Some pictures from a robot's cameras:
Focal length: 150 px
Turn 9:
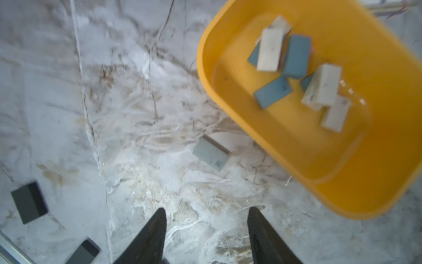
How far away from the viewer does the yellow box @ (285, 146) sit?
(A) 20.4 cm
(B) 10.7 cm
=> A
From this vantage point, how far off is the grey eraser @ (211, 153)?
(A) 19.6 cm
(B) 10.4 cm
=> A
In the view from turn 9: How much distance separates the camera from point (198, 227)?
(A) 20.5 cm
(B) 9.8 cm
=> A
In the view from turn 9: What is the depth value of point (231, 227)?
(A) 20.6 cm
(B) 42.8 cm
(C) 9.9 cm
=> A
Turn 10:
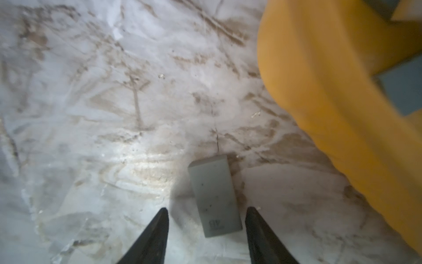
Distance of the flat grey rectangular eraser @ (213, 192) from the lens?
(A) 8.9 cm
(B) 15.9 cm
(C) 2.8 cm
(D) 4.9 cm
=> A
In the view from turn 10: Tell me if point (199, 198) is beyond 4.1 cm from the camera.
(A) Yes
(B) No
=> A
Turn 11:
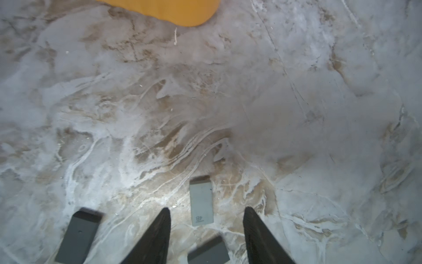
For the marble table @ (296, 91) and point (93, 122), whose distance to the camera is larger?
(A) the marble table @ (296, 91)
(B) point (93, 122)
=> A
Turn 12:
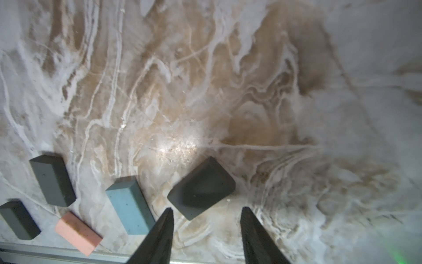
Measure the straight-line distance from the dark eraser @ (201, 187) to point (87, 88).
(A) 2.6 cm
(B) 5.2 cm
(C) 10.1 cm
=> C
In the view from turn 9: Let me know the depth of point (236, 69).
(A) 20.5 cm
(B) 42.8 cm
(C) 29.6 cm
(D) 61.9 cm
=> A
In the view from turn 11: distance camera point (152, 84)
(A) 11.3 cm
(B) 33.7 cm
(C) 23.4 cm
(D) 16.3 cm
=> D
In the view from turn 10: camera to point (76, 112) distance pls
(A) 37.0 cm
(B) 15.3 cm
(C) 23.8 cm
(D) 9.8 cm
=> D
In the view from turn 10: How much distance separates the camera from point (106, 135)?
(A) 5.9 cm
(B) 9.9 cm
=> B
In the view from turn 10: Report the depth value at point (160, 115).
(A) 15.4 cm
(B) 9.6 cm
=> B
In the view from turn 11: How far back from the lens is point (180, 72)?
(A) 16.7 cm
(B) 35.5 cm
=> A
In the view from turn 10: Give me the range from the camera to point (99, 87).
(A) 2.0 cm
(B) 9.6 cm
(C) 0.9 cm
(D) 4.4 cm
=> B
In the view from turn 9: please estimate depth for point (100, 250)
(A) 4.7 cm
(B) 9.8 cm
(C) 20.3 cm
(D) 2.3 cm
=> C
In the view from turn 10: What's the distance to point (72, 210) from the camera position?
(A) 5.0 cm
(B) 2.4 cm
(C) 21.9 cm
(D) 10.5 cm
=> D
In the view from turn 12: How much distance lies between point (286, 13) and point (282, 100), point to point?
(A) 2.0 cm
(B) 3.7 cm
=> B
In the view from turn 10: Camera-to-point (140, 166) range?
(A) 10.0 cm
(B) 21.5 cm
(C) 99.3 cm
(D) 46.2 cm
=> A
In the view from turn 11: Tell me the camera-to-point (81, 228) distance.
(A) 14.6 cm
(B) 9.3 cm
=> A
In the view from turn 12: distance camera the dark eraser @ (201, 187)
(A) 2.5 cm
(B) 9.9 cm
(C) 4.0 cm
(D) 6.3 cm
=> B
